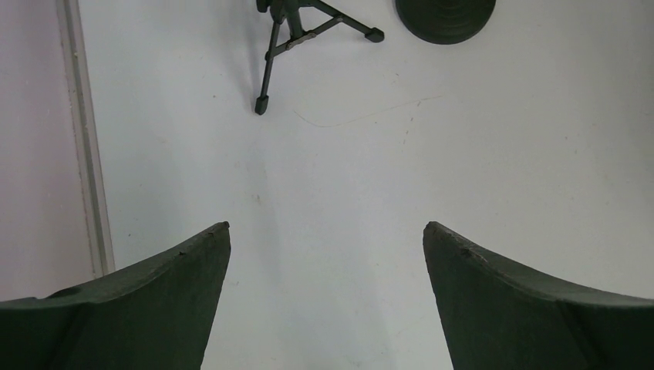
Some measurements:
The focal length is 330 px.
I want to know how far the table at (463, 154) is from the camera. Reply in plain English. Around 36.0cm.
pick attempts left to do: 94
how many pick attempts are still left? there are 94 pick attempts left.
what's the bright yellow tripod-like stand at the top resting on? it's black, not yellow, and it's on a white surface
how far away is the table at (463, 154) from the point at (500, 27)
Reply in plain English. 15.2cm
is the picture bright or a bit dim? it's a bit dim, with soft, even light and no harsh glare.
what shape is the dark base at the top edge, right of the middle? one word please round
